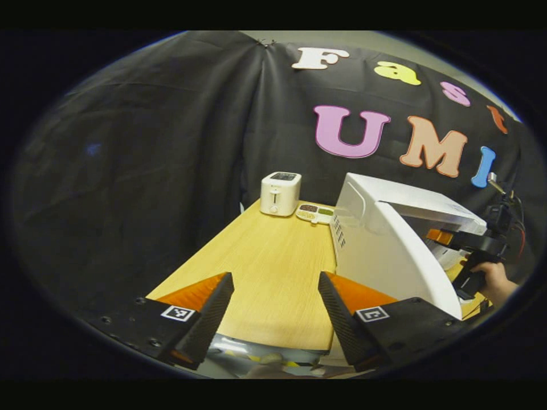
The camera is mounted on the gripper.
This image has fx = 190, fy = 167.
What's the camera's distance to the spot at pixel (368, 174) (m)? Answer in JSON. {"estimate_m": 0.685}
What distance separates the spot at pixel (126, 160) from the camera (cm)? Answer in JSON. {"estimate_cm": 34.7}
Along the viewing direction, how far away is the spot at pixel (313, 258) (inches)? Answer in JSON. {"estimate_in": 17.0}
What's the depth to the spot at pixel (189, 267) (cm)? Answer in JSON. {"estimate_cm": 33.8}
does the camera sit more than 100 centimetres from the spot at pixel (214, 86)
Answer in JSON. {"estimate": false}
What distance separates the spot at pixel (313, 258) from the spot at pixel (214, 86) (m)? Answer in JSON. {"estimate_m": 0.716}
